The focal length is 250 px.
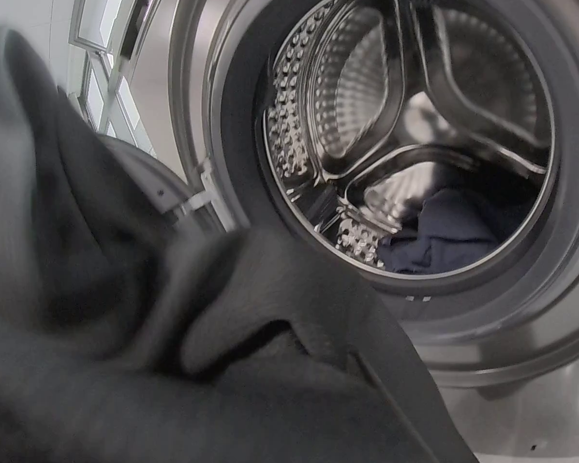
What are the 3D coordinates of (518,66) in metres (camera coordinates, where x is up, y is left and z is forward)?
(0.232, -0.318, 0.219)

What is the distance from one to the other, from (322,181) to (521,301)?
1.501 feet

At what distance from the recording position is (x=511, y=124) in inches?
10.48

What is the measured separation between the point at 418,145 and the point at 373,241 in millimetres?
212

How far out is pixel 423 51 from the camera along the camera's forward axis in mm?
286

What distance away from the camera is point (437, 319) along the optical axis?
189mm

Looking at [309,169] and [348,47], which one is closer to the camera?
[348,47]

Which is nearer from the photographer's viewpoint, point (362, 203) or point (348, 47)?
point (348, 47)

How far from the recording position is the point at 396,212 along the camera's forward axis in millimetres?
493

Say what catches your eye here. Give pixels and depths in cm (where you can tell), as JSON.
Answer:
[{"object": "dark grey garment", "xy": [198, 402]}, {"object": "dark blue clothes", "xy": [448, 229], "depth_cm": 26.9}, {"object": "perforated steel drum", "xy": [402, 102], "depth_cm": 34.2}]

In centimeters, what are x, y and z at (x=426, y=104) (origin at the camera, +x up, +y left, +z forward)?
(19.7, -20.9, 32.3)

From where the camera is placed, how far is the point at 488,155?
1.000 ft

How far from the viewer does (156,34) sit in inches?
8.60

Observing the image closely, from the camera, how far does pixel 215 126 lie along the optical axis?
0.23 metres

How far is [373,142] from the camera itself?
42.6cm

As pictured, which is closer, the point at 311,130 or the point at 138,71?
the point at 138,71

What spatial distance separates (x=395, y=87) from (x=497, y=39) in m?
0.17

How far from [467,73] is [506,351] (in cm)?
36.3
